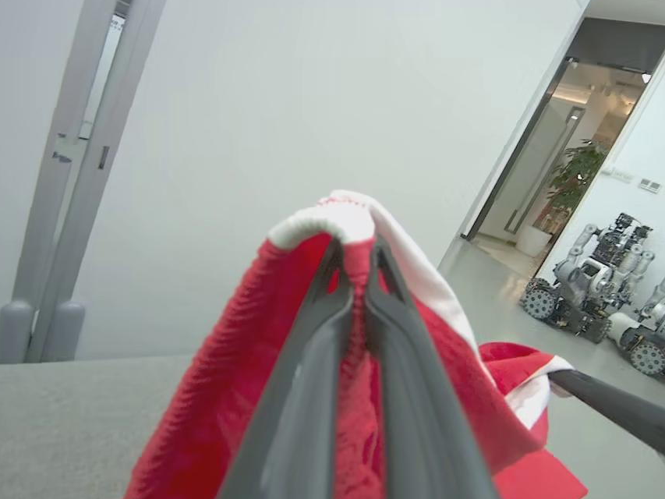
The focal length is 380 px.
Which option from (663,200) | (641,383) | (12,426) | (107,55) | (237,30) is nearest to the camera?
(12,426)

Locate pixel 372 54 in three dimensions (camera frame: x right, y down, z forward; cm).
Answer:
(7.6, -36.9, 69.1)

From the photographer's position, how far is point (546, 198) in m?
3.934

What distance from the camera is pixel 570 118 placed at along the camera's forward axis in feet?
12.271

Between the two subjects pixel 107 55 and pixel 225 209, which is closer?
pixel 107 55

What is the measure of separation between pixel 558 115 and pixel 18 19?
14.828 feet

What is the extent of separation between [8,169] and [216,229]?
308mm

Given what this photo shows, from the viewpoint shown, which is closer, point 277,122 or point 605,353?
point 277,122

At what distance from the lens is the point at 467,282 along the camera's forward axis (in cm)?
309.3

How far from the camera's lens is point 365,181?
850 millimetres

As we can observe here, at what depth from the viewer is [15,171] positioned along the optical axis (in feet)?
1.599

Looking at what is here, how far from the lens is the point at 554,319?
9.373 feet

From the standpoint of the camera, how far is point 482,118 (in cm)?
97.9

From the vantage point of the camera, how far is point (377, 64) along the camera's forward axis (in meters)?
0.712

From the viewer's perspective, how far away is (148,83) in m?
0.520

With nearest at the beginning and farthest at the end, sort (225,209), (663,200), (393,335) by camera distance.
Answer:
1. (393,335)
2. (225,209)
3. (663,200)

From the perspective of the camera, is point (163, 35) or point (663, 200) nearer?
point (163, 35)

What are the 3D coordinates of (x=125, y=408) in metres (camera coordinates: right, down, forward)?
(-0.177, 0.136, 0.334)

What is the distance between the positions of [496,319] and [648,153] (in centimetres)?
209.6

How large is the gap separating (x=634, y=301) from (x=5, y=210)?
389.1 cm

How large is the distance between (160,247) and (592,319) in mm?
3231

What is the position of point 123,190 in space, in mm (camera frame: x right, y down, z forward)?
(-316, -90, 576)

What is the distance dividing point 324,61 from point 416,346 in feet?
2.216
